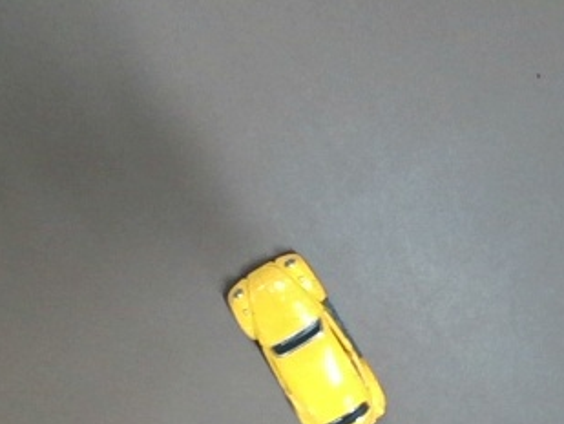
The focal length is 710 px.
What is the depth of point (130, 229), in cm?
36.9
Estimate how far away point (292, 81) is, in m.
0.366
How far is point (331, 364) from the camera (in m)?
0.349
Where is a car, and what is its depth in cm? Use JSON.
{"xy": [282, 309], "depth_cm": 35.1}
